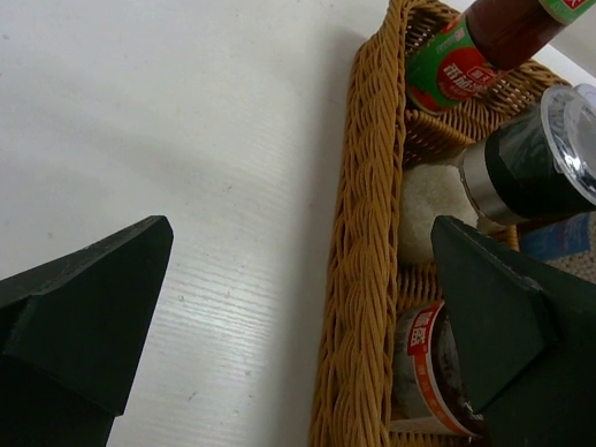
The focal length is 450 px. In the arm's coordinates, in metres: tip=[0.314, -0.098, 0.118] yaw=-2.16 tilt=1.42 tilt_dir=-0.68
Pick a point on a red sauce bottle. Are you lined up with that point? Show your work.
Red sauce bottle: at (506, 15)
Going straight down, the gripper lands at: (197, 297)
Offset right in the image ≈ 0.132 m
Offset up in the image ≈ 0.161 m
Image right, in the arm's axes = (cos(yaw), sin(yaw)) = (cos(-2.16), sin(-2.16)) = (-0.556, -0.831)
Image up, in the arm's axes = (-sin(yaw), cos(yaw)) = (0.831, -0.556)
Move = offset right × image right + offset up × image up = 0.132 × (-0.556, -0.831) + 0.161 × (0.831, -0.556) = (0.060, -0.199) m
Goal = tip + move = (0.314, -0.098) + (0.060, -0.199) = (0.374, -0.297) m
Length of the move = √(0.060² + (-0.199)²) = 0.208 m
Lined up (within 0.02 m)? 0.208 ≥ 0.02, so no
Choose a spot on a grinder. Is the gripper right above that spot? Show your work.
Grinder: at (541, 165)
Going straight down, the gripper lands at: (197, 297)
Offset right in the image ≈ 0.107 m
Offset up in the image ≈ 0.043 m
Image right, in the arm's axes = (cos(yaw), sin(yaw)) = (cos(-2.16), sin(-2.16)) = (-0.556, -0.831)
Image up, in the arm's axes = (-sin(yaw), cos(yaw)) = (0.831, -0.556)
Move = offset right × image right + offset up × image up = 0.107 × (-0.556, -0.831) + 0.043 × (0.831, -0.556) = (-0.024, -0.113) m
Goal = tip + move = (0.314, -0.098) + (-0.024, -0.113) = (0.290, -0.211) m
Length of the move = √((-0.024)² + (-0.113)²) = 0.116 m
Lined up (within 0.02 m)? 0.116 ≥ 0.02, so no
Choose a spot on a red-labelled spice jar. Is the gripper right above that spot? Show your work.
Red-labelled spice jar: at (432, 366)
Going straight down, the gripper lands at: (197, 297)
Offset right in the image ≈ 0.086 m
Offset up in the image ≈ -0.035 m
Image right, in the arm's axes = (cos(yaw), sin(yaw)) = (cos(-2.16), sin(-2.16)) = (-0.556, -0.831)
Image up, in the arm's axes = (-sin(yaw), cos(yaw)) = (0.831, -0.556)
Move = offset right × image right + offset up × image up = 0.086 × (-0.556, -0.831) + (-0.035) × (0.831, -0.556) = (-0.077, -0.052) m
Goal = tip + move = (0.314, -0.098) + (-0.077, -0.052) = (0.237, -0.150) m
Length of the move = √((-0.077)² + (-0.052)²) = 0.093 m
Lined up (within 0.02 m)? 0.093 ≥ 0.02, so no
